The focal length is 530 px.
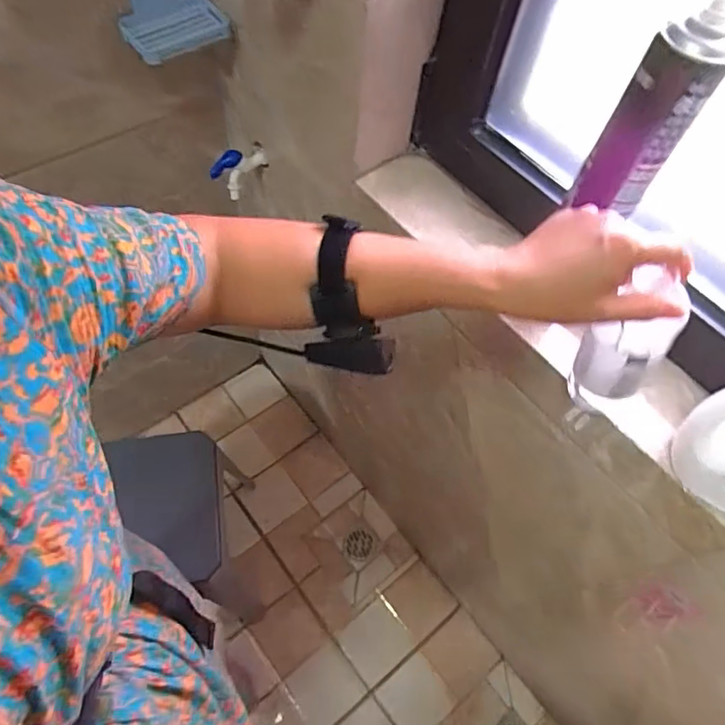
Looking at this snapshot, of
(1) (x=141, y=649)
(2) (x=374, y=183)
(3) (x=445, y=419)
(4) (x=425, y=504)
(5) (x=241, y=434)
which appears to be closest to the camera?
(1) (x=141, y=649)

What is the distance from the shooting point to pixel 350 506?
1543 millimetres

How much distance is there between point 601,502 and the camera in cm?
64.6

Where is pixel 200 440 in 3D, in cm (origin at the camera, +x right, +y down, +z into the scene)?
(-30.7, 14.8, 100.9)

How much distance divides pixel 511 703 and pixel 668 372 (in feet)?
3.327

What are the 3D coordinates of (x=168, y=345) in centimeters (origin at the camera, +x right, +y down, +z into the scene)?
(-45.5, -4.1, 124.2)

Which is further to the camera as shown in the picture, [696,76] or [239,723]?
[239,723]

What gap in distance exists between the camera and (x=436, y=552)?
4.253 ft

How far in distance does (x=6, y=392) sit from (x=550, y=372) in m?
0.513

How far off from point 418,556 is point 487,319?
3.135 feet

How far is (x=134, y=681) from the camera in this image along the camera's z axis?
35.6 centimetres

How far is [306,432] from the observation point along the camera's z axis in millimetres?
1528

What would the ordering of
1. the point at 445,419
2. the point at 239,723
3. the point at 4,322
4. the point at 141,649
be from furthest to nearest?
the point at 445,419
the point at 239,723
the point at 141,649
the point at 4,322

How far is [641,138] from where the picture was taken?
1.453 feet

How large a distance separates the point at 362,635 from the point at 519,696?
493 mm

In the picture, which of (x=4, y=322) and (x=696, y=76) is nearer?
(x=4, y=322)

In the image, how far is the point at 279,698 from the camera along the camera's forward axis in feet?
3.947

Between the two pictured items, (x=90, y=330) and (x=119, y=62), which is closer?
(x=90, y=330)

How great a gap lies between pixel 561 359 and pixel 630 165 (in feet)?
0.913

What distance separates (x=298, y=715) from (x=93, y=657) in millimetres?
1099

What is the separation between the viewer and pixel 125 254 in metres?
0.318

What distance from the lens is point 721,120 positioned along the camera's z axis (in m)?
0.805

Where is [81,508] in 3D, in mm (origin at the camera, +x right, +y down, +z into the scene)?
(-159, 82, 300)
